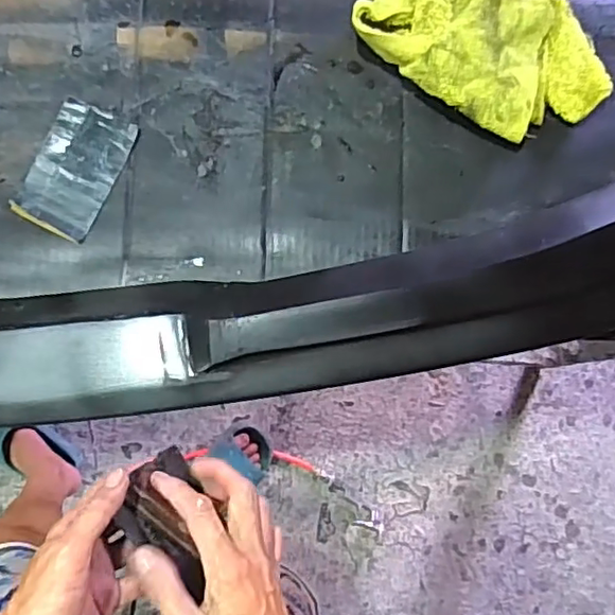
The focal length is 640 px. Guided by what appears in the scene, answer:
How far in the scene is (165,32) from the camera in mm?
572

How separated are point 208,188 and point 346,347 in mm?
188

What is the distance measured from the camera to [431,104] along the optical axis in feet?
1.888

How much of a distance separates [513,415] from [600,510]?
280 millimetres

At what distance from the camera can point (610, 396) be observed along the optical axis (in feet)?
4.688

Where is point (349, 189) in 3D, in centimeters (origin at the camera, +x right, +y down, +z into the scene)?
(3.7, -10.5, 56.5)

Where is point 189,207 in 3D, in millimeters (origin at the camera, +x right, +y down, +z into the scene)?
(-104, -88, 557)

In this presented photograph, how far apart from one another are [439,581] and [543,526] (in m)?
0.251

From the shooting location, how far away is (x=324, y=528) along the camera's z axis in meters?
1.313

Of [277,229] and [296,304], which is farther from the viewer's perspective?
[277,229]

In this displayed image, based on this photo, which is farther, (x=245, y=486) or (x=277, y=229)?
(x=277, y=229)

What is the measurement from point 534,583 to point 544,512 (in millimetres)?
147

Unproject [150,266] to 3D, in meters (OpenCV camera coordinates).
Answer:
(-0.137, -0.036, 0.549)

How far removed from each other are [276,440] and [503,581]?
56.4cm

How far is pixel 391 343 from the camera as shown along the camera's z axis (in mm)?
509

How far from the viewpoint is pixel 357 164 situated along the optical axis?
56.7 cm

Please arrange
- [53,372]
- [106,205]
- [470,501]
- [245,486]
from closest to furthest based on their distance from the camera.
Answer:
[245,486] → [53,372] → [106,205] → [470,501]

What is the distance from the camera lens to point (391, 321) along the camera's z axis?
504mm

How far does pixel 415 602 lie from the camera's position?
1.330m

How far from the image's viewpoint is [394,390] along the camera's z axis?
4.453 feet

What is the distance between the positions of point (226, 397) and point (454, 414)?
0.955 m

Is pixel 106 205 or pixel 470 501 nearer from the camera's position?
pixel 106 205

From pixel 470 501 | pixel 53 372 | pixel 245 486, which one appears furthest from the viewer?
pixel 470 501
